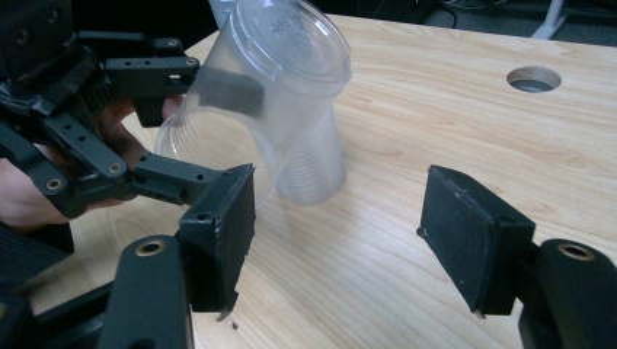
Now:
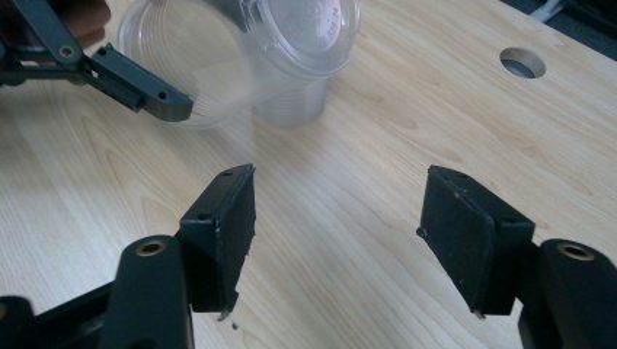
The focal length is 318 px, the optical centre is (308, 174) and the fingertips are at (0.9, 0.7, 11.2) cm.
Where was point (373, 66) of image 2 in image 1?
[383, 124]
